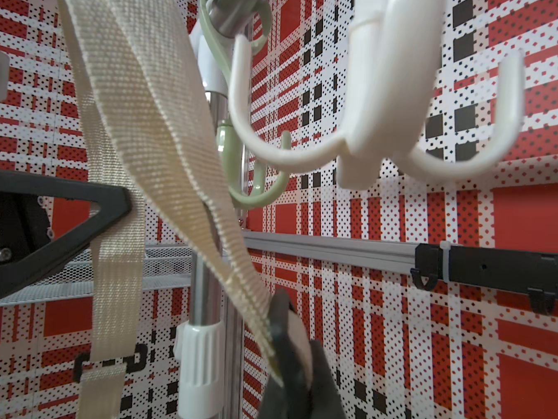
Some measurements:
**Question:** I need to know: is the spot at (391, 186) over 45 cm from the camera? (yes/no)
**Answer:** no

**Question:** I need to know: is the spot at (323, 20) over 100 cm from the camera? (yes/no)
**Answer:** no

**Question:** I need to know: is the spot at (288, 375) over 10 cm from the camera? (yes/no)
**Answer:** no

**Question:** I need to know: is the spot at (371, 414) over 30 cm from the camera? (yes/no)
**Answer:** yes

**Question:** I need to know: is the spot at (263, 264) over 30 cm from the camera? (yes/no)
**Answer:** yes

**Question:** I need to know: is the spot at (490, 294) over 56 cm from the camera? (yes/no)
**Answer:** no

